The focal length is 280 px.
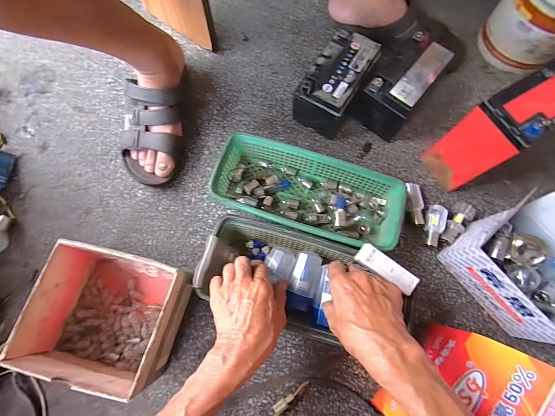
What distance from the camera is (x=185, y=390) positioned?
277mm

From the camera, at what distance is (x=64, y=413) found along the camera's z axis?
39.6cm

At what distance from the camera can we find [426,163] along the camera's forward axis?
522mm

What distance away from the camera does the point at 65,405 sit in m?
0.398

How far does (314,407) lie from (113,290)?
0.342 metres

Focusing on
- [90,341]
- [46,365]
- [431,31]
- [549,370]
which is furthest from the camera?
[431,31]

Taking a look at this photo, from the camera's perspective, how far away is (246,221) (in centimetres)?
41.5

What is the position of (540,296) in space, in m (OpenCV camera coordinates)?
(0.347, 0.117, 0.375)

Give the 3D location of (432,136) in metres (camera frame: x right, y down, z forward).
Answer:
(0.292, -0.135, 0.537)

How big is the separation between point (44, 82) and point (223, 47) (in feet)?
1.172

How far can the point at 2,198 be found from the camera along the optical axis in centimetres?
47.8

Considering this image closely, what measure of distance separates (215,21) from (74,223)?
0.491 m

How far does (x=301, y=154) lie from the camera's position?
48.6cm

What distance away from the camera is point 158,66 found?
44.5cm

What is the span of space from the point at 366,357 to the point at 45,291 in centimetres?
38.3

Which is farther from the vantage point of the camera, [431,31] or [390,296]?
[431,31]

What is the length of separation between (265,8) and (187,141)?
0.363m

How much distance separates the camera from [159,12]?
1.933 ft

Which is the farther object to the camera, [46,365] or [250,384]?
[250,384]

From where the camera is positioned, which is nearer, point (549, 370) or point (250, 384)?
point (549, 370)

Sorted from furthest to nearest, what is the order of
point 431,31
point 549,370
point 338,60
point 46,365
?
point 431,31, point 338,60, point 46,365, point 549,370

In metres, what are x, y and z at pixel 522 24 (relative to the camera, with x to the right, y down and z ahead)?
(0.442, -0.331, 0.513)

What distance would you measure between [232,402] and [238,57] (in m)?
0.613
